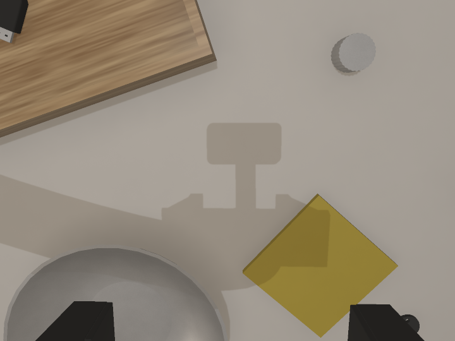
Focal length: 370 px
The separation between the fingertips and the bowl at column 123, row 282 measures 28 cm.
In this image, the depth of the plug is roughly 29 cm.
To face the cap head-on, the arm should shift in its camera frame up.
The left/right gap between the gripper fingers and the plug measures 17 cm to the left.
